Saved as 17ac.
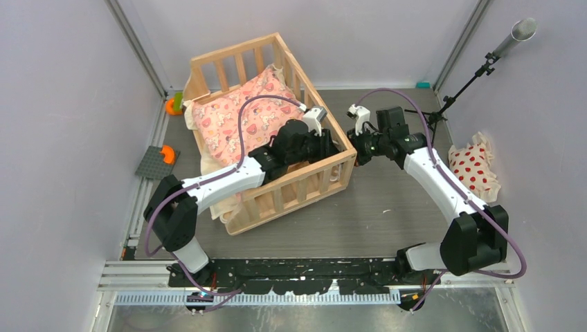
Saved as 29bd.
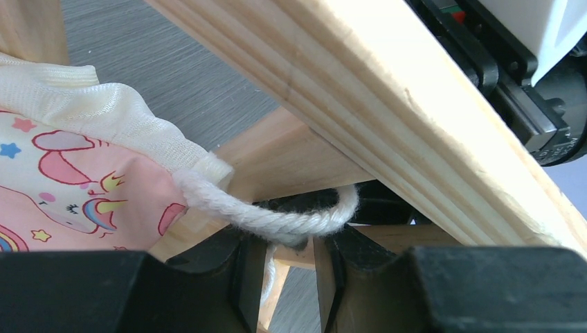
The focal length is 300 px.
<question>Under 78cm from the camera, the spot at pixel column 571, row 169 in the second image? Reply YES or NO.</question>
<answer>YES</answer>
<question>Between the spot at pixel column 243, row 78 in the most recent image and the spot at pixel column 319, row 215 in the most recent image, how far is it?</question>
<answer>31.0cm</answer>
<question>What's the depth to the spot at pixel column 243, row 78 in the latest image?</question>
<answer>37.5cm</answer>
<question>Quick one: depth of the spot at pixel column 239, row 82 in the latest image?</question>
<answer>37.1cm</answer>
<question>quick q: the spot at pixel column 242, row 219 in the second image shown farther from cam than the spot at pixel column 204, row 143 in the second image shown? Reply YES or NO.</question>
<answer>NO</answer>
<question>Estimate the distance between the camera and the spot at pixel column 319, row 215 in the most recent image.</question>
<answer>10.3cm</answer>
